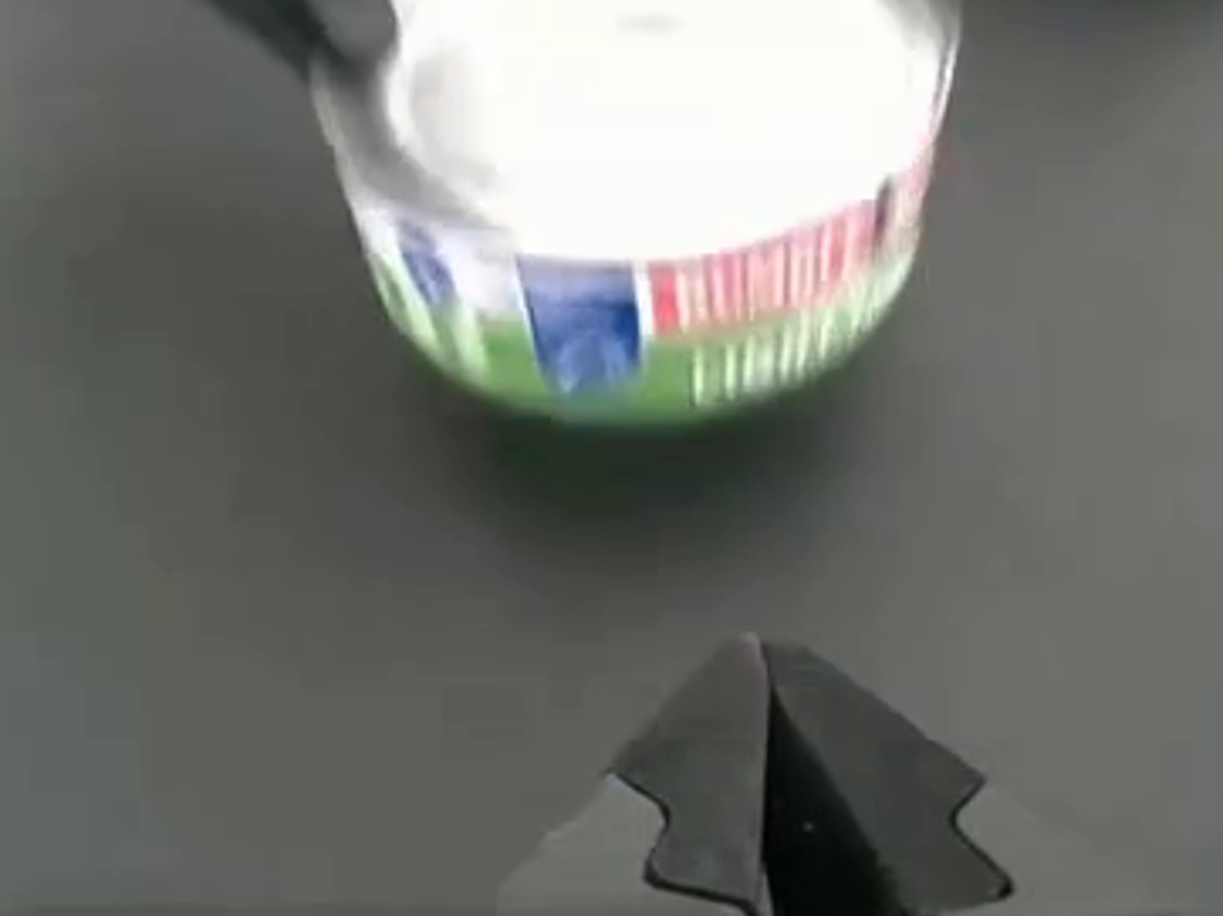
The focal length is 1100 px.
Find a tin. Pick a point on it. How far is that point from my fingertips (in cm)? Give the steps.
Where the fingertips would meet: at (770, 677), depth ~ 10.9 cm
Tin: at (633, 140), depth ~ 15.2 cm
Forward = object depth - fingertip depth = 15.2 - 10.9 = 4.3 cm
Right of the fingertips ~ -1.5 cm
Down from the fingertips ~ -6.7 cm
Total distance = sqrt(forward**2 + right**2 + down**2) = sqrt(4.3**2 + (-1.5)**2 + (-6.7)**2) = 8.1 cm
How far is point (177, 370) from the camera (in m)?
0.20
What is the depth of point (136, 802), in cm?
16.5
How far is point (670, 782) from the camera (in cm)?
7.3
